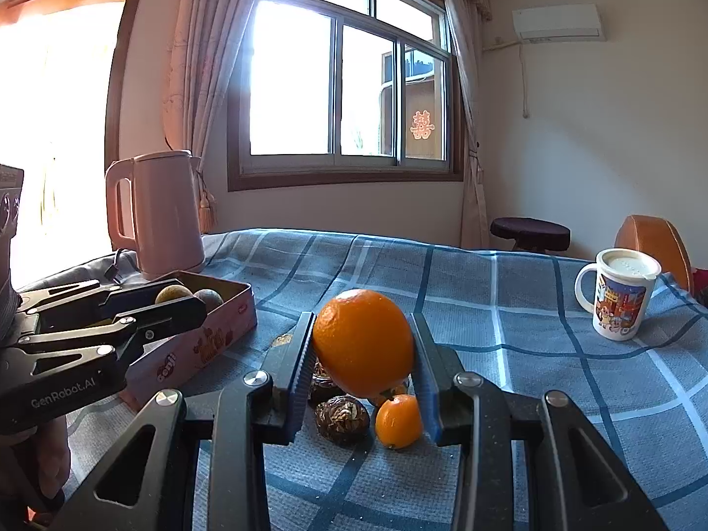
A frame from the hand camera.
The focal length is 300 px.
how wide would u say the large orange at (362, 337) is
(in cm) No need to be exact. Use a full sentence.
Measured across, the large orange at (362, 337) comes to 3 cm.
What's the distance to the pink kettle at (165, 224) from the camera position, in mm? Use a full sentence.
The estimated depth of the pink kettle at (165, 224) from the camera is 457 mm.
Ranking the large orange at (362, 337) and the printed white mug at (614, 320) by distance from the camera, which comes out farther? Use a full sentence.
Comparing the large orange at (362, 337) with the printed white mug at (614, 320), the object at greater depth is the printed white mug.
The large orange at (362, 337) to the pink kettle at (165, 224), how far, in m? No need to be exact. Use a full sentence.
Measured point to point, the large orange at (362, 337) and the pink kettle at (165, 224) are 0.51 m apart.
